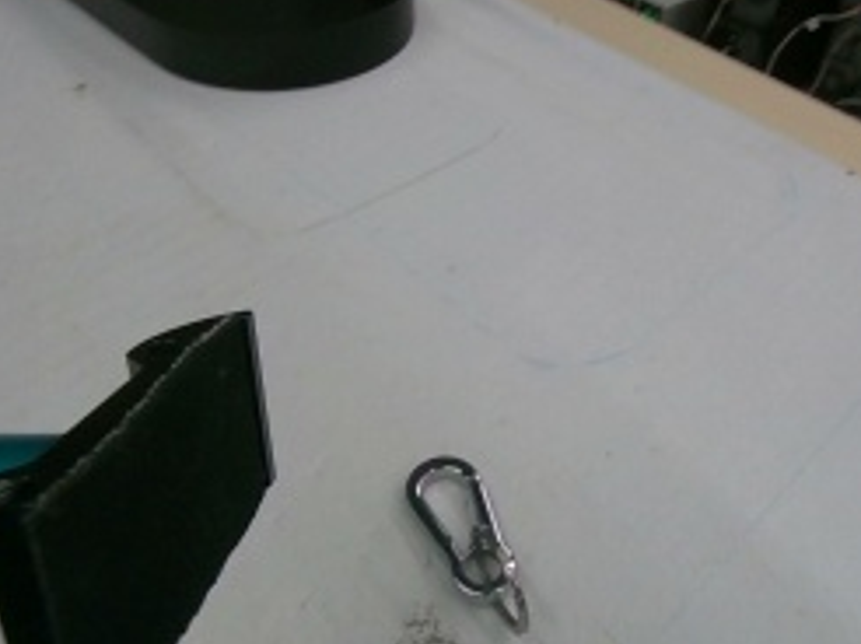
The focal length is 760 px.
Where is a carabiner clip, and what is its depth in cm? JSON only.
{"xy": [470, 537], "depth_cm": 22.1}
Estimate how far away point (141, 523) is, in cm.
6.7
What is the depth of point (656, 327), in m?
0.286
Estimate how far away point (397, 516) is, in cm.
22.5
